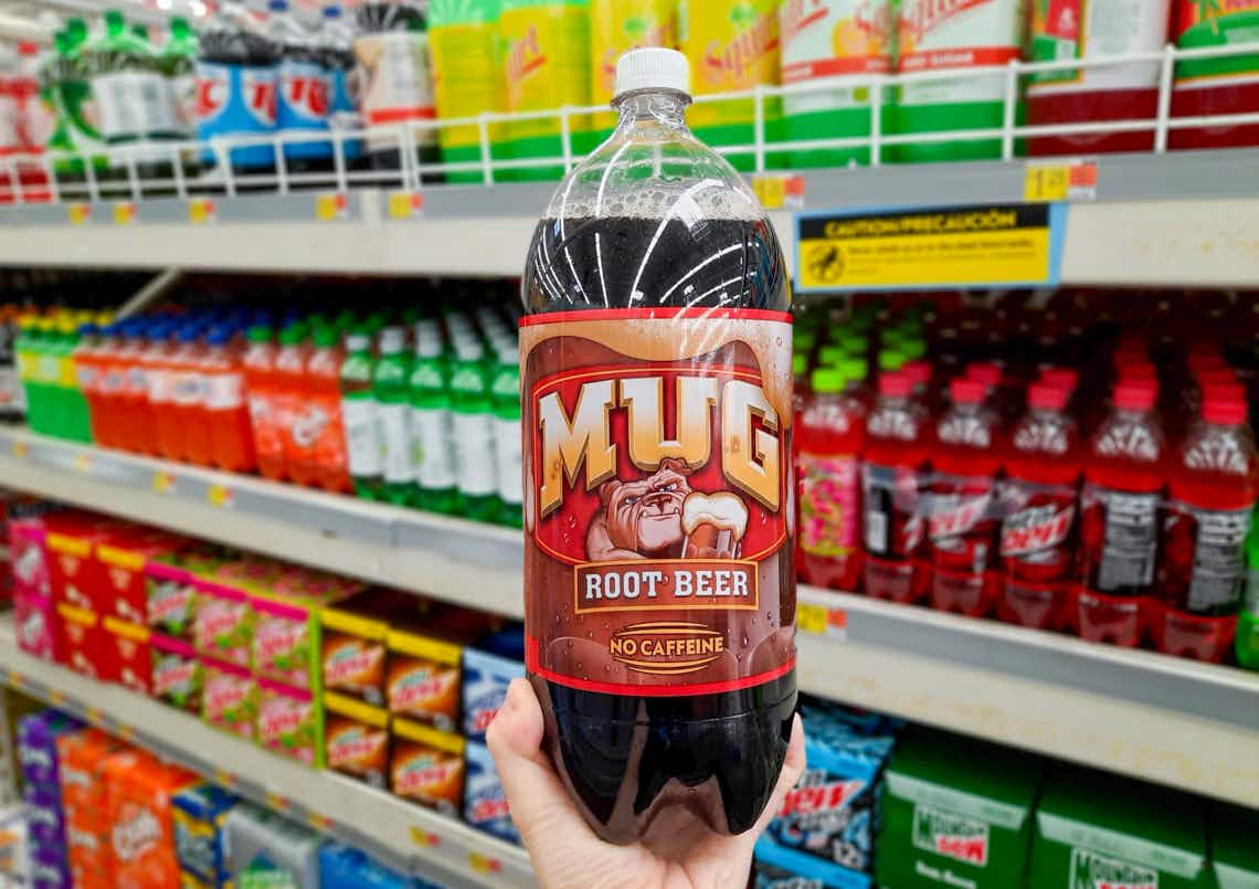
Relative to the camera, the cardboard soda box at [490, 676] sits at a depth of 1077 millimeters.
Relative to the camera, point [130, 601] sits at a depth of 1339 millimeters.
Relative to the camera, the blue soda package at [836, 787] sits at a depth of 931 millimeters.
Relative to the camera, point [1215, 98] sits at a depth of 737 millimeters.
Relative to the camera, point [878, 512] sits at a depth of 877 millimeters.
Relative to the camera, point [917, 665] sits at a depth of 847 millimeters.
